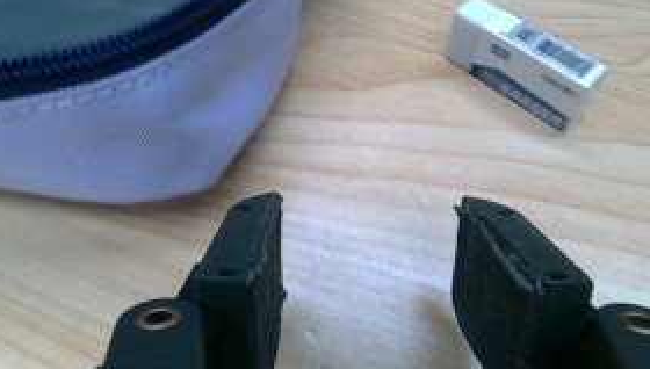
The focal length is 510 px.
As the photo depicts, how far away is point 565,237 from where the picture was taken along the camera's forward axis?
124 mm

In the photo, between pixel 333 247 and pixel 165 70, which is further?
pixel 333 247

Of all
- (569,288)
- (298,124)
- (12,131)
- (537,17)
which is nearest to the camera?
(569,288)

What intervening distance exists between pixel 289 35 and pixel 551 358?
100mm

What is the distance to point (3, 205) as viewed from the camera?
133 mm

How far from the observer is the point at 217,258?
0.074 m

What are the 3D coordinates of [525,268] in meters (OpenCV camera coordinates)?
(0.029, 0.012, 0.071)

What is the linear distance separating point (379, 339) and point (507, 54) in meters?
0.085

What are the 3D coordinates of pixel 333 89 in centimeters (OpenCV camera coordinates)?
(0.3, -2.8, 15.3)

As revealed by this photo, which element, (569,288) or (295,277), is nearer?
(569,288)

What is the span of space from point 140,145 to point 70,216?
4.2cm

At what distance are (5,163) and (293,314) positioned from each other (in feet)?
0.220

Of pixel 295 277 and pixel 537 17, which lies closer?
pixel 295 277

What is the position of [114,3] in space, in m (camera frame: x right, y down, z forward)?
(-0.067, -0.058, 0.165)

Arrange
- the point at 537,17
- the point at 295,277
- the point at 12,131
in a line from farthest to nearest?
the point at 537,17
the point at 295,277
the point at 12,131

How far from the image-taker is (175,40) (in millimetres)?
97

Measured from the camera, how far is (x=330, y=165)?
138mm

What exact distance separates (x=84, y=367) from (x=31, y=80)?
6.2 cm

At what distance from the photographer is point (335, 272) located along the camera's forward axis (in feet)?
0.394

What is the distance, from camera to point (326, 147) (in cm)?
14.1

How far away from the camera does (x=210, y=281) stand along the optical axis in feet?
0.224

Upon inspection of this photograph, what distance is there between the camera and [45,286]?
0.120 metres

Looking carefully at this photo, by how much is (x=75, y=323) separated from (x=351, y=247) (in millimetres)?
67
